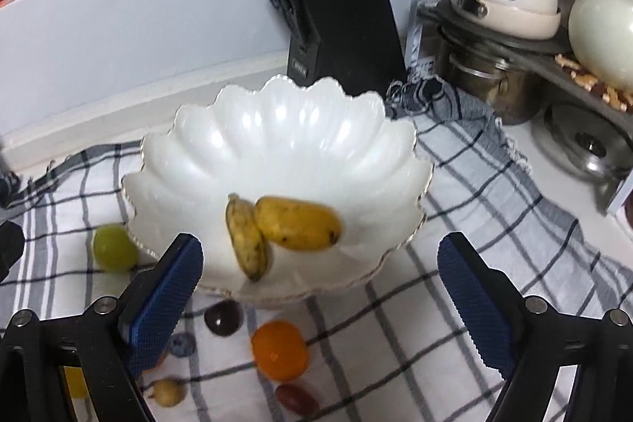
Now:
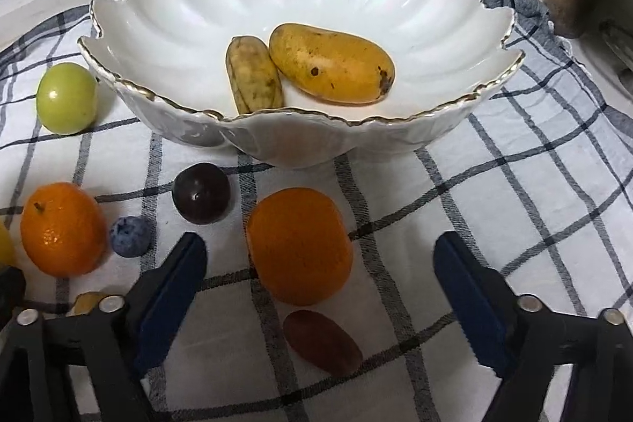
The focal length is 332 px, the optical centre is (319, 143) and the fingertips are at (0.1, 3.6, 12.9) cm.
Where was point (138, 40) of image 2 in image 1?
[160, 206]
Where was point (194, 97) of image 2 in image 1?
[208, 251]
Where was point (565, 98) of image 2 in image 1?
[495, 206]
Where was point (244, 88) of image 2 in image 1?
[240, 252]
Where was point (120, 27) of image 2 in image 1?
[146, 198]
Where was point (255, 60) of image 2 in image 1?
[245, 228]
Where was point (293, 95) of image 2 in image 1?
[274, 249]
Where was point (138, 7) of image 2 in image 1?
[156, 175]
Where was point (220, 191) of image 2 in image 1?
[233, 319]
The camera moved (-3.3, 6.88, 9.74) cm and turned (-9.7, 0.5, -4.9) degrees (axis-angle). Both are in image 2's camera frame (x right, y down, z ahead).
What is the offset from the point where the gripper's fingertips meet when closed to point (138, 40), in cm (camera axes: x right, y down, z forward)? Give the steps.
Match in image 1: (160, 206)
Lens distortion: too large to triangulate
Depth by eye ≈ 20.1 cm
Right of the camera ≈ -12.8 cm
Down from the camera ≈ -7.3 cm
Offset = (right, down, depth) − fingertips = (-12.8, -7.3, 20.1) − (0.1, 3.6, 12.9) = (-12.9, -10.9, 7.2) cm
Is that point where the fingertips would close? no
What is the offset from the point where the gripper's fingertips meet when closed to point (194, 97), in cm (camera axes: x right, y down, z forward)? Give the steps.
Match in image 1: (208, 251)
Lens distortion: too large to triangulate
Depth by eye ≈ 19.7 cm
Right of the camera ≈ -7.9 cm
Down from the camera ≈ -2.9 cm
Offset = (right, down, depth) − fingertips = (-7.9, -2.9, 19.7) − (0.1, 3.6, 12.9) = (-8.0, -6.5, 6.8) cm
Is that point where the fingertips would close? no
